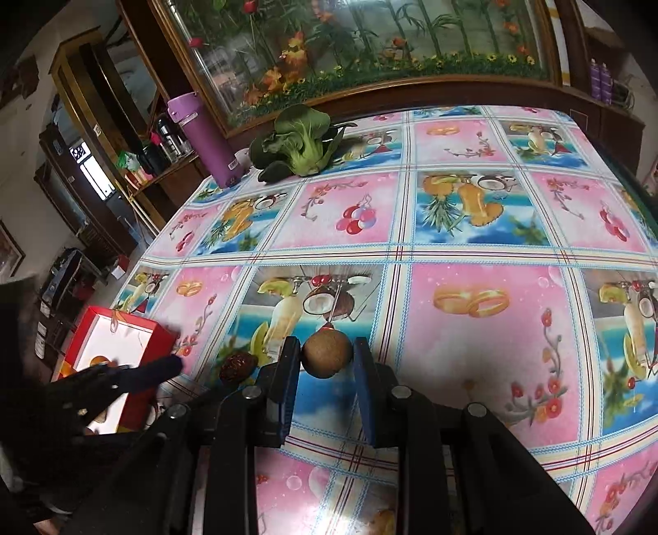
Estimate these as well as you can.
real distance the dark red wrinkled date @ (237, 367) to the point at (116, 265) (mm): 3504
purple bottle position in the image: (206, 140)
estimated depth of the tablecloth @ (453, 247) (mm): 176
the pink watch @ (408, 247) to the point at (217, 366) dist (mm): no pink watch in this image
green leafy vegetable in frame: Y
the point at (500, 240) to the point at (453, 112) dist (mm): 299
